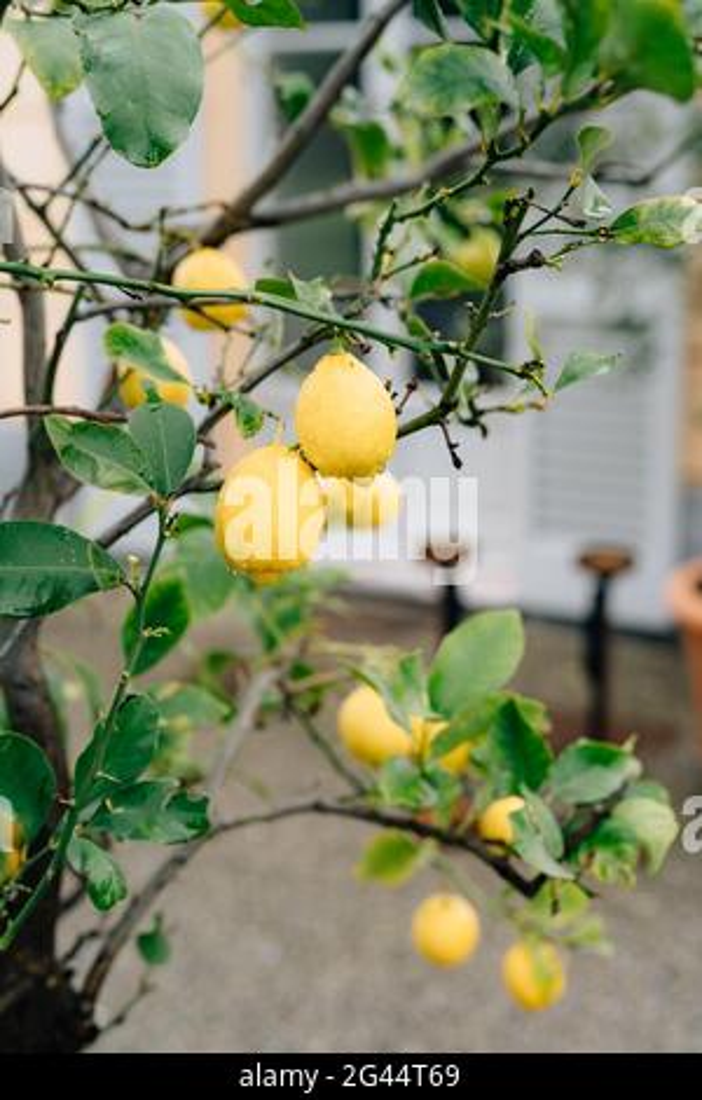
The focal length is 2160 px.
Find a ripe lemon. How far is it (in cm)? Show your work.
Pixel: (270, 513)
Edge pixels: (260, 579), (279, 445)
Span in pixels = sqrt((279 - 260)^2 + (579 - 445)^2) = 135 px
True span: about 7.8 cm
Depth = focal length * true span / span in pixels = 2160 * 7.8 / 135 = 124.8 cm
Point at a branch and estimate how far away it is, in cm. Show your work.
Pixel: (274, 817)
Edge pixels: (111, 930), (541, 878)
Span in pixels = sqrt((541 - 111)^2 + (930 - 878)^2) = 433 px
True span: about 33.8 cm
Depth = focal length * true span / span in pixels = 2160 * 33.8 / 433 = 168.6 cm
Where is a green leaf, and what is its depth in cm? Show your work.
Pixel: (143, 78)
Edge pixels: (132, 12), (157, 162)
Span in pixels = sqrt((157 - 132)^2 + (162 - 12)^2) = 152 px
True span: about 7.9 cm
Depth = focal length * true span / span in pixels = 2160 * 7.9 / 152 = 112.3 cm
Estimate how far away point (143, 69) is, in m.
1.123
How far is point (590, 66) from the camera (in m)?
1.061
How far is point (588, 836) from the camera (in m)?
1.471
